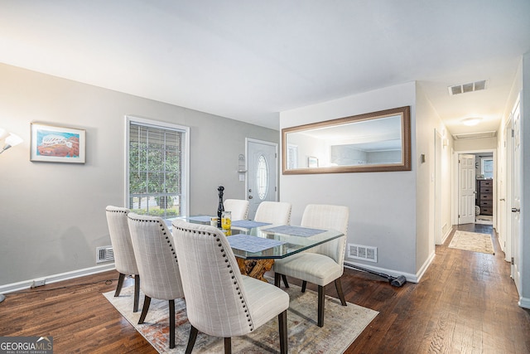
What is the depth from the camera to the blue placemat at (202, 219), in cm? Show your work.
Edges: (189, 218), (216, 218)
True size across the line of sight ≈ 32.6 cm
Apparent size = 216 - 189 = 27 px
Focal length ≈ 260 px
Distance from the camera = focal length · true size / apparent size = 260 · 32.6 / 27 = 313.9 cm
